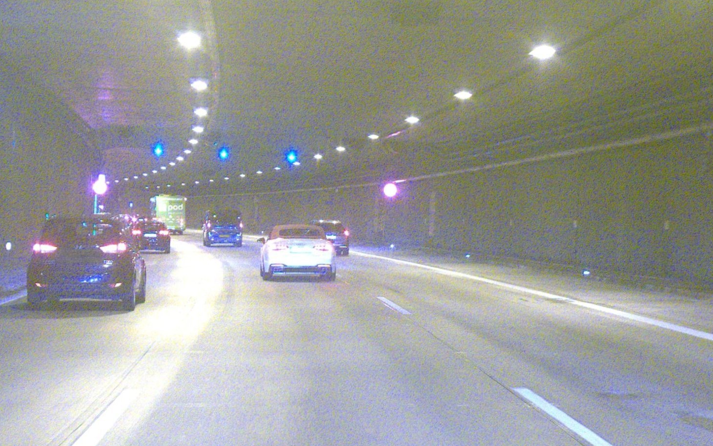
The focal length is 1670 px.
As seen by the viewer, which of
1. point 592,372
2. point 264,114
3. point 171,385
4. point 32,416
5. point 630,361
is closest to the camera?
point 32,416

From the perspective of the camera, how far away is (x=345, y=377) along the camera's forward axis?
1638 cm

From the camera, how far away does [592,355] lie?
768 inches

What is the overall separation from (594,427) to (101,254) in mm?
14477

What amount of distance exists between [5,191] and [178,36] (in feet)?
26.7

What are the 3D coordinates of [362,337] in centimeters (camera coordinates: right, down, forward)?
(8, 150, 2198)

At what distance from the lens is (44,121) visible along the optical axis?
4681 centimetres

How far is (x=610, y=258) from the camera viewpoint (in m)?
47.5

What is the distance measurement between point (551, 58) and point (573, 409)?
21.7 meters

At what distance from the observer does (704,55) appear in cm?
3251

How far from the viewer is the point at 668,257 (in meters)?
41.3

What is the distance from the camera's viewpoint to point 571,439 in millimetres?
11878

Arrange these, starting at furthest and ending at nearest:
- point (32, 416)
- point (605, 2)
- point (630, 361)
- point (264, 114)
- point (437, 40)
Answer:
point (264, 114) → point (437, 40) → point (605, 2) → point (630, 361) → point (32, 416)

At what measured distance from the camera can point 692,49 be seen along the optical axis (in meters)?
31.6

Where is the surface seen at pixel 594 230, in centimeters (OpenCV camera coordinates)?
(706, 23, 4968)

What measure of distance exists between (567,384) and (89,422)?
5.13 meters

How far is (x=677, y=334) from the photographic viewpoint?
23.3 m

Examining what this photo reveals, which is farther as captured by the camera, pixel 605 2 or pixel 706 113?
pixel 706 113

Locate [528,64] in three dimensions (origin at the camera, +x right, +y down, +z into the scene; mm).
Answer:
(3727, -3397, 36273)

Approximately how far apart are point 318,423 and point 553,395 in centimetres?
283

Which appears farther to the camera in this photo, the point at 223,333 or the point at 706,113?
the point at 706,113

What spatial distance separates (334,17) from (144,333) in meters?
8.95

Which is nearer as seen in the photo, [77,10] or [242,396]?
[242,396]
